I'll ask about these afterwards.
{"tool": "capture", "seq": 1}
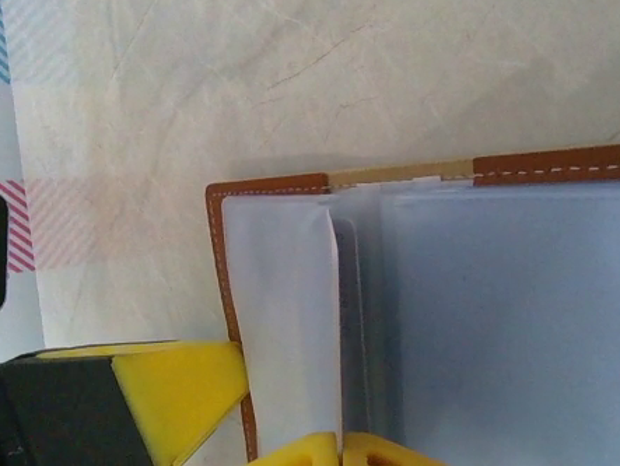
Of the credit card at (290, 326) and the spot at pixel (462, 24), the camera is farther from the credit card at (290, 326).
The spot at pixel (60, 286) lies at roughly 40.6 cm from the camera.
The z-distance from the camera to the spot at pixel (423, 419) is 11.5 cm.
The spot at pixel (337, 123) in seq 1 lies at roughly 13.6 cm from the camera.
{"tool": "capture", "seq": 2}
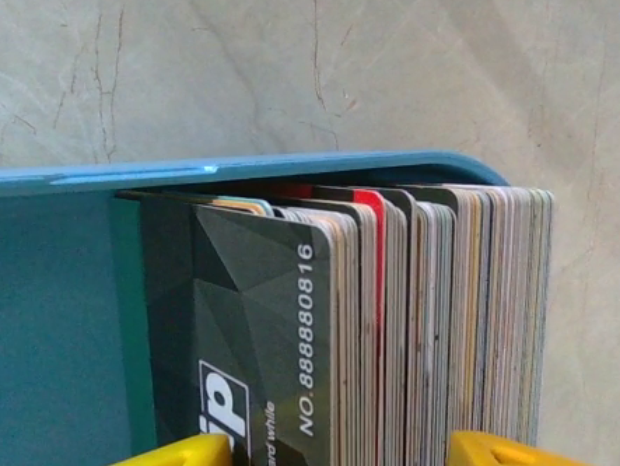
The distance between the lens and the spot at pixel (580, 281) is 21.1 cm.
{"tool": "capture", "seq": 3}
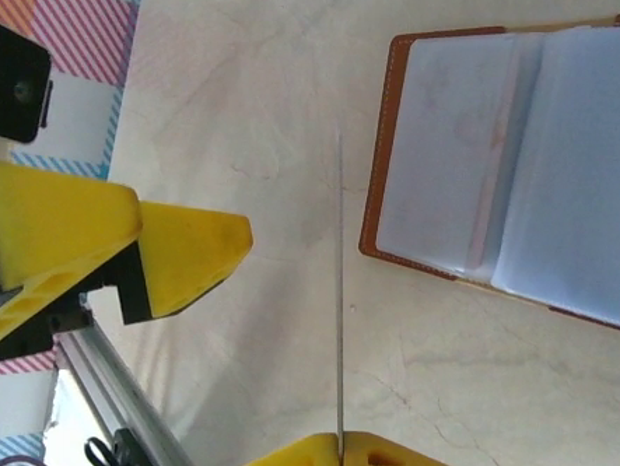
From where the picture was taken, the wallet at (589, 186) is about 18.2 cm away.
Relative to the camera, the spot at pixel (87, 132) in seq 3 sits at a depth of 60.8 cm.
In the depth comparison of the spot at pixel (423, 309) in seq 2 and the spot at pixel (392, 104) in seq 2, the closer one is the spot at pixel (423, 309) in seq 2.
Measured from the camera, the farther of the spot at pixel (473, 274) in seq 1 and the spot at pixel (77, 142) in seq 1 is the spot at pixel (77, 142) in seq 1.
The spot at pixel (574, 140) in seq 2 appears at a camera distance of 19.8 cm.
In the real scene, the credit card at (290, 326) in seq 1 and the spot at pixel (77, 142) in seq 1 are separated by 23.6 cm, point to point.
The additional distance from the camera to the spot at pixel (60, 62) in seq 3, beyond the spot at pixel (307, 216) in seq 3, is 25.6 cm.
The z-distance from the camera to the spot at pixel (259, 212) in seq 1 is 15.0 cm.
